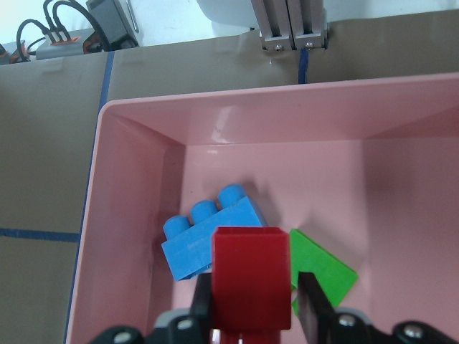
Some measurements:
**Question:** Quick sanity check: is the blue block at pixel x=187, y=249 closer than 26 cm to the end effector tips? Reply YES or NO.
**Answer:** YES

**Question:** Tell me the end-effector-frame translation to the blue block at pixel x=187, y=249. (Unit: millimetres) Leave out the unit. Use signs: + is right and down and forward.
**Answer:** -52, 29, 143

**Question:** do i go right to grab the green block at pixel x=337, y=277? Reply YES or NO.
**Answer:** YES

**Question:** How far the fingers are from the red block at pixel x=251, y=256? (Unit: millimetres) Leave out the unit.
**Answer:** 30

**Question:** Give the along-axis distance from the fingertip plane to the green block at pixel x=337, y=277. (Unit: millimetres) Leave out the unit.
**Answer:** 101

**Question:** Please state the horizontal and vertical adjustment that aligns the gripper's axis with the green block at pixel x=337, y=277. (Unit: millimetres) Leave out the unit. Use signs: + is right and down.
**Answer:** 72, 37

